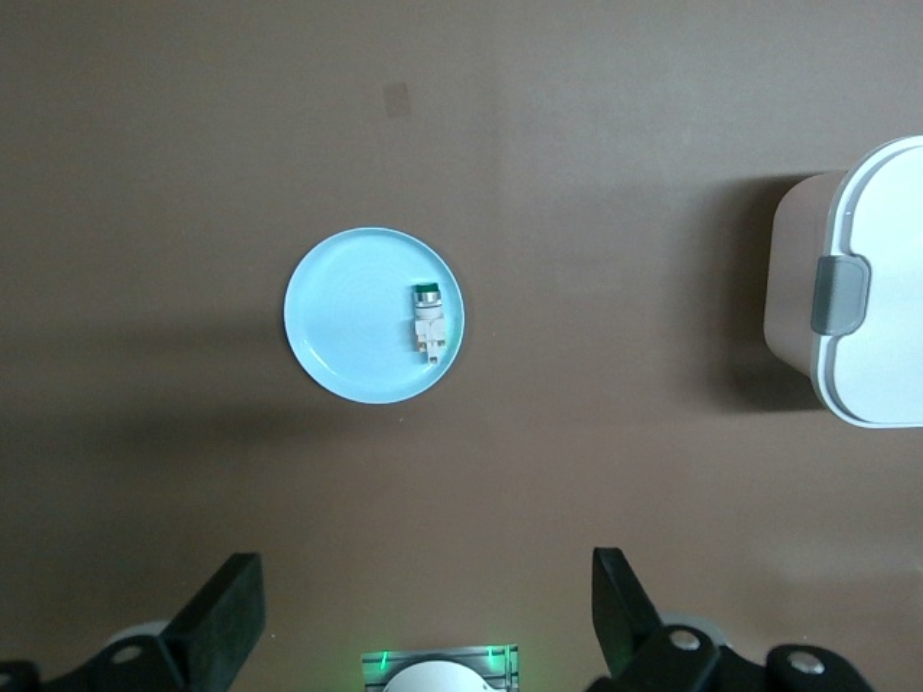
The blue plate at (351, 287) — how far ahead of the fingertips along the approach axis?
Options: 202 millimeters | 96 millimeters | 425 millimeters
425 millimeters
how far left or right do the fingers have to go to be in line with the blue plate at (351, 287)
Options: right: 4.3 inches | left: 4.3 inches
left: 4.3 inches
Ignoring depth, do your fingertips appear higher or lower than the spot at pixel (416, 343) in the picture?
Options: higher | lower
lower
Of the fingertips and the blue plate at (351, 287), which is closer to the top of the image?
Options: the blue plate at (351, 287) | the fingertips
the blue plate at (351, 287)
